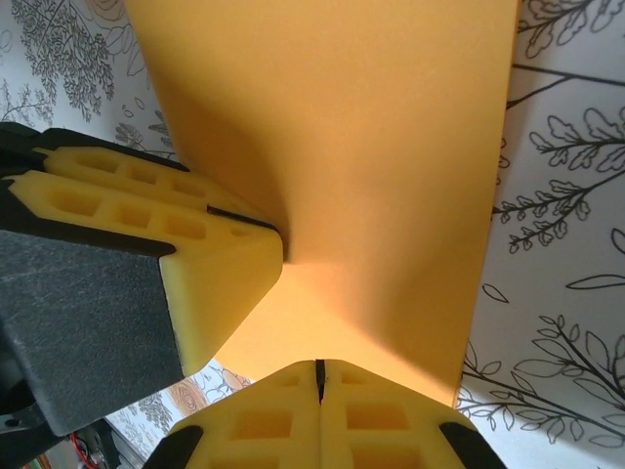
> Could you estimate how much farther point (193, 192) is from the camera than point (382, 136)? Answer in inches. Just the number.
1.2
> Need depth of point (437, 192) from the camera. Answer in inches. Just the number.
3.1
> Please tell me the depth of point (403, 417) as seen from the camera. Answer in inches. Just the number.
2.7
> how far between point (193, 192) and point (325, 193)
Answer in inches. Just the number.
1.6
> Which is farther out, point (325, 193) or point (78, 51)?
point (78, 51)
> Point (454, 158) — depth? Answer in inches. Just the number.
2.9
